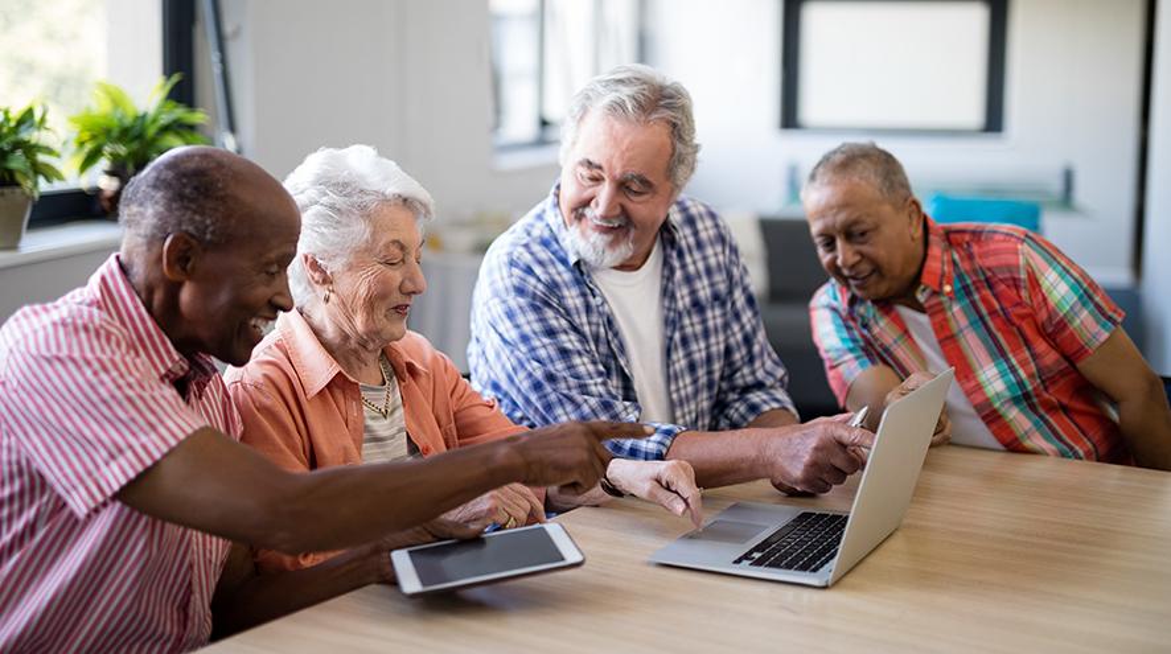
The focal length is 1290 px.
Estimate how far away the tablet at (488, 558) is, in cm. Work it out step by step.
Edge pixels: (394, 574), (575, 541)
Real size ≈ 22.6 cm
Size in the image = √((575 - 394)² + (574 - 541)²) = 184 px
Depth = focal length × real size / size in the image = 1290 × 22.6 / 184 = 158.4 cm
